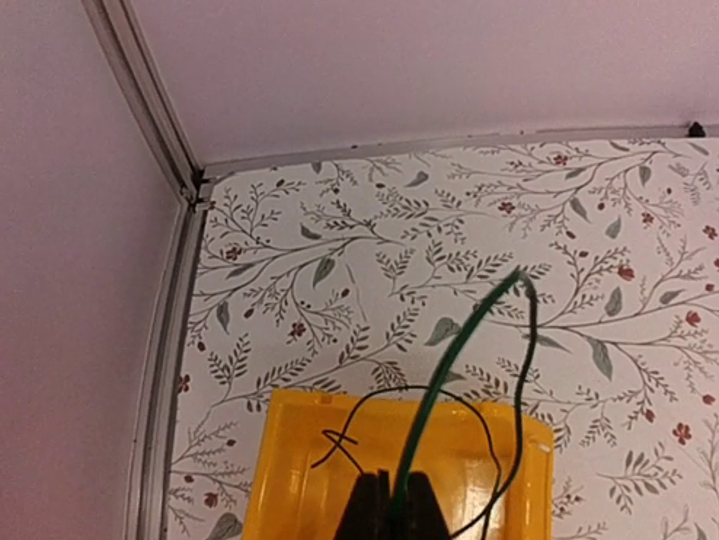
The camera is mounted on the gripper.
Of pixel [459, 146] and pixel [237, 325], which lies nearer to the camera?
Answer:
Pixel [237, 325]
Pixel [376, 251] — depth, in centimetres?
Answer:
43.9 centimetres
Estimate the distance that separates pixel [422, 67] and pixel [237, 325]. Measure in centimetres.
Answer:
29.9 centimetres
